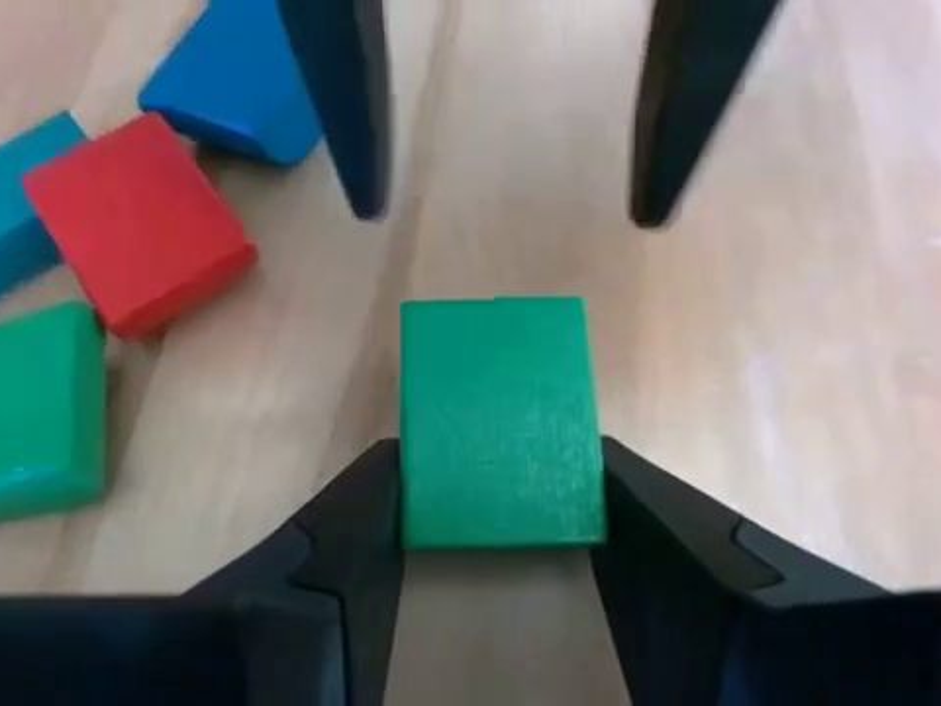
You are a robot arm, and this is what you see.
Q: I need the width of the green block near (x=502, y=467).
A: about 3.0 cm
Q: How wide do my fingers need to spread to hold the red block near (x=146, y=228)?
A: about 2.8 cm
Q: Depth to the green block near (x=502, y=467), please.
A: about 9.5 cm
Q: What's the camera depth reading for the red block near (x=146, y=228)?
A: about 11.4 cm
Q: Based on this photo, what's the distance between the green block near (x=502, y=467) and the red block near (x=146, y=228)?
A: about 7.6 cm
